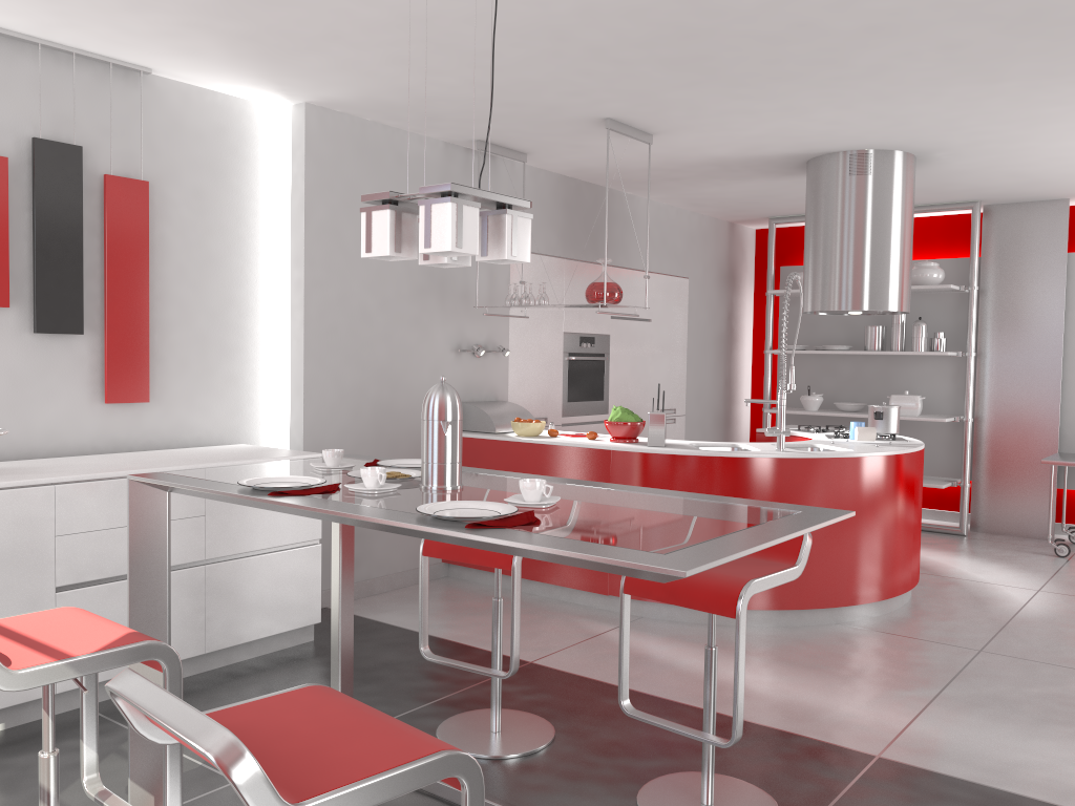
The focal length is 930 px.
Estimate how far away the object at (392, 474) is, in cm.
253.0
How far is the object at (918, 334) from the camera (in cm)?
730.5
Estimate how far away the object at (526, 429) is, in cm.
540.3
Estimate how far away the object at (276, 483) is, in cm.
234.1
